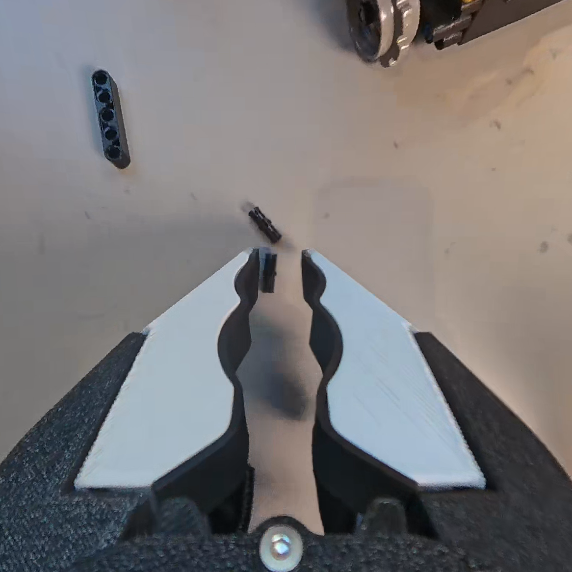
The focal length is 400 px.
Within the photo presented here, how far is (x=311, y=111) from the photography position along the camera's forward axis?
16.9 cm

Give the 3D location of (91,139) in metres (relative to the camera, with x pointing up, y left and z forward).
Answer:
(0.062, 0.083, 0.169)

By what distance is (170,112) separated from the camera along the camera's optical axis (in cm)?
17.0

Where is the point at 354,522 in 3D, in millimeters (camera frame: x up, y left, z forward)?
(-92, -27, 151)

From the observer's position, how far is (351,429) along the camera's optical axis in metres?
0.071

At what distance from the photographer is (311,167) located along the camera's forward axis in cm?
16.6

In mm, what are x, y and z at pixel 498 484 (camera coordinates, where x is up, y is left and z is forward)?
(-32, -34, 63)

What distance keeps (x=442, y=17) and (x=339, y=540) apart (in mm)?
170

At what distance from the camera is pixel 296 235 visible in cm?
16.4

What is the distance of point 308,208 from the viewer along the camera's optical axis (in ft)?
0.540

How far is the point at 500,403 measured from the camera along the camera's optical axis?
0.251 feet

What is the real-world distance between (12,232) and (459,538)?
0.611ft

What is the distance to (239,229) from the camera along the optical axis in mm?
164

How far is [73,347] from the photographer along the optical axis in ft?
0.526
